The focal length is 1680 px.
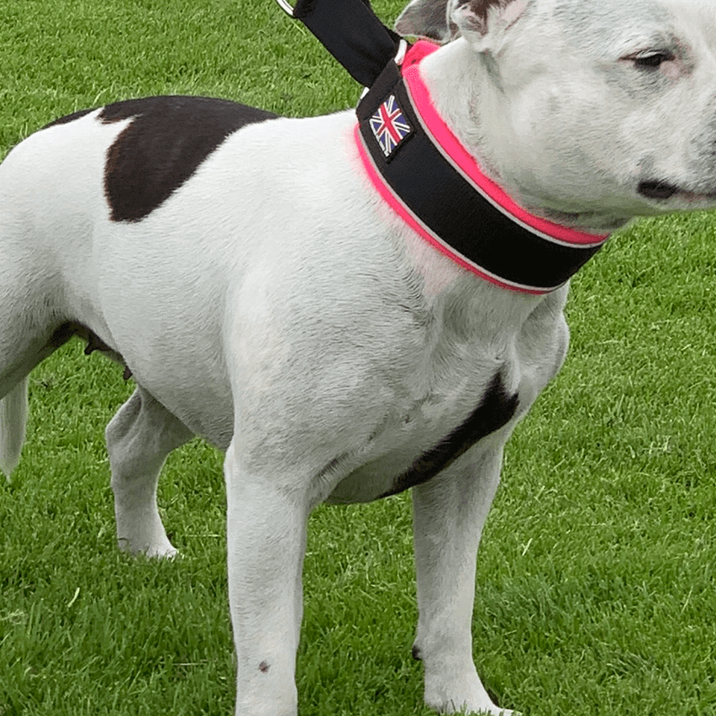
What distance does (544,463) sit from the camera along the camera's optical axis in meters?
5.61

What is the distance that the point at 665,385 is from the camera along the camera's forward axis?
243 inches

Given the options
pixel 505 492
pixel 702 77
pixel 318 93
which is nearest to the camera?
pixel 702 77

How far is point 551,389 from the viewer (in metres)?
6.15

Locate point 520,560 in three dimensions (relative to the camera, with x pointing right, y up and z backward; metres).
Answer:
(0.47, -0.59, -4.93)

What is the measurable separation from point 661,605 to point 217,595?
1.23 metres

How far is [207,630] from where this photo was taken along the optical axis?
450 centimetres

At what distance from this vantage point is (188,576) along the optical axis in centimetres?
483

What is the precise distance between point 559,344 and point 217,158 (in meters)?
0.88

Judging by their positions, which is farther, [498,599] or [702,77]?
[498,599]

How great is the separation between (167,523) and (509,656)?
4.29ft

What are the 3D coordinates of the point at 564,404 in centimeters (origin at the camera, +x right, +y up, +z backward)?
(74, -17, -605)

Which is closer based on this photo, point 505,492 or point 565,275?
point 565,275

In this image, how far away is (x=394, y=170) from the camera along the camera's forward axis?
11.0 feet

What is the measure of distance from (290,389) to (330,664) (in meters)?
1.17

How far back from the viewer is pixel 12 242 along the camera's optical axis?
4079mm

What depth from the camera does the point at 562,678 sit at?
431cm

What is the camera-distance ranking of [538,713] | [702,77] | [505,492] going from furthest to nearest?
[505,492] → [538,713] → [702,77]

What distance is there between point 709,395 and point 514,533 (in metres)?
1.28

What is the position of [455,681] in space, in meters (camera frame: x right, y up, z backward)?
(0.24, -0.79, -4.13)

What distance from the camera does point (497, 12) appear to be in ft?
10.6

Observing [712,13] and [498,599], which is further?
[498,599]

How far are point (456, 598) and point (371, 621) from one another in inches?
23.1
